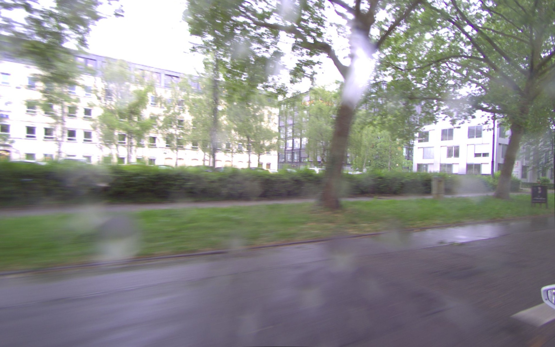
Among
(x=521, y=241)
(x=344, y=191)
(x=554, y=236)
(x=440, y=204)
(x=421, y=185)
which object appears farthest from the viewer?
(x=421, y=185)

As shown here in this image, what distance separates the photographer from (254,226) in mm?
8012

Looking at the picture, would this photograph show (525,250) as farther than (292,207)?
No

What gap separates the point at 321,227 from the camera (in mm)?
8446

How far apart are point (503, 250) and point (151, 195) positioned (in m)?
12.2

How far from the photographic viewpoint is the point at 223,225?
26.1 ft

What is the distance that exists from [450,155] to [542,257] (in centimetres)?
5812

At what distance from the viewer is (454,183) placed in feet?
81.1

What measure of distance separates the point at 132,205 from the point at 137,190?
5.22 ft

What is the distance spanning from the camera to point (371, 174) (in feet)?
64.8

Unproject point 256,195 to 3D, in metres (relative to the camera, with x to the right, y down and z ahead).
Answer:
(-1.21, 0.99, 15.14)

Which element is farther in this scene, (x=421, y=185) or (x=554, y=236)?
(x=421, y=185)

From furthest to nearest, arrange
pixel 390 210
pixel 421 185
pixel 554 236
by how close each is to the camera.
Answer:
pixel 421 185, pixel 390 210, pixel 554 236

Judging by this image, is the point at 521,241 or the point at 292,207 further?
the point at 292,207

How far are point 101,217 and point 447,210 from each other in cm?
1258

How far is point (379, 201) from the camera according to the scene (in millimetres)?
13778

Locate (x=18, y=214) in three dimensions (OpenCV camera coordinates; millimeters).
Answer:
(-7070, 1028, 7720)

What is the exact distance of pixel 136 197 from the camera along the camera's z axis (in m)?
12.0

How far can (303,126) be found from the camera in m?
35.7

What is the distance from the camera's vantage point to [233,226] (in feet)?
26.3

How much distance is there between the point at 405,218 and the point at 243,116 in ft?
74.2

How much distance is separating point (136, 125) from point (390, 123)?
874 inches

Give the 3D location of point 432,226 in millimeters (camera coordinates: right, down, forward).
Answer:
(5131, 1635, 9557)
